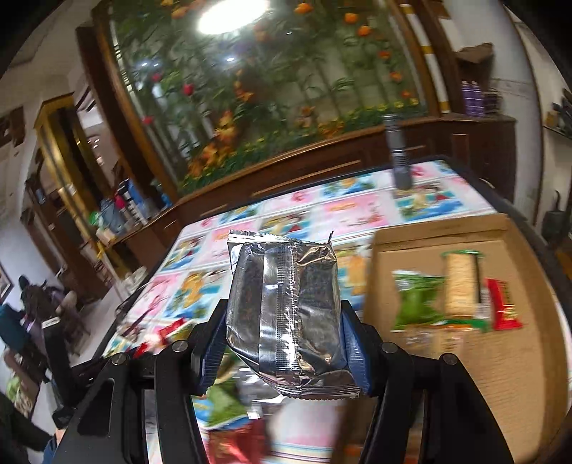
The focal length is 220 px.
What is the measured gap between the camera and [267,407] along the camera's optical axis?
16.1 centimetres

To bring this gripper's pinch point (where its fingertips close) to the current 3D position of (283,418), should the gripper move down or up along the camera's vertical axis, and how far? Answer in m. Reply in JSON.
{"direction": "down", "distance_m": 0.125}

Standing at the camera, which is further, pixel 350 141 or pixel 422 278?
pixel 350 141

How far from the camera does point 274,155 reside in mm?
1211

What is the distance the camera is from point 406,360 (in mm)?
64

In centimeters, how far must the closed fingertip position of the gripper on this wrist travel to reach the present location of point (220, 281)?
28.0

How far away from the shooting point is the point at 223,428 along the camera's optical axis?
0.148 m

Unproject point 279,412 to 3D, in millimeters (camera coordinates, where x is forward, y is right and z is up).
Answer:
(166, -3, -159)

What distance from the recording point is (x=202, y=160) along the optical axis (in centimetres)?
127.5

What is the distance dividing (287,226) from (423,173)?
1.107ft

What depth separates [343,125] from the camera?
3.488ft

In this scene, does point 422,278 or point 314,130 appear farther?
point 314,130

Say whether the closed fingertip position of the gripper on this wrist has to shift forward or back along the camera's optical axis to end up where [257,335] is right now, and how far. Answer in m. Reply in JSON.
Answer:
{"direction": "back", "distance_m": 0.033}

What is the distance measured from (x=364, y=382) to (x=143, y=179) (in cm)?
175.9

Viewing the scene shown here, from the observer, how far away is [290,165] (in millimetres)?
1185

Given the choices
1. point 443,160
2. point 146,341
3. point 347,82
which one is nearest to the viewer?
point 146,341

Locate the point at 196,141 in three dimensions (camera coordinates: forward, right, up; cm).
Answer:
(122.4, -55.3, 68.0)

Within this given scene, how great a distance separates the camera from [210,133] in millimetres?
1178

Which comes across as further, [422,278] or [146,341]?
[146,341]

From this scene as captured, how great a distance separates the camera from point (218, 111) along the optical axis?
1089 mm

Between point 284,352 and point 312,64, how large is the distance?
4.428 ft

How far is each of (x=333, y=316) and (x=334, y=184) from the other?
46.0cm

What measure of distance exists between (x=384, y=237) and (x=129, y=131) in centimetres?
179.1

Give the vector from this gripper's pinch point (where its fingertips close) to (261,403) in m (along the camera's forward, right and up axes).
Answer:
(0.034, -0.020, -0.108)

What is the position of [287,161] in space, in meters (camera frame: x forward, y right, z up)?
(1.170, 0.026, 0.480)

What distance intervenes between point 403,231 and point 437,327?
5.46 inches

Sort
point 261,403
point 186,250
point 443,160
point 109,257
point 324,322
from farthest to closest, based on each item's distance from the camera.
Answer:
point 109,257 > point 186,250 > point 443,160 > point 261,403 > point 324,322
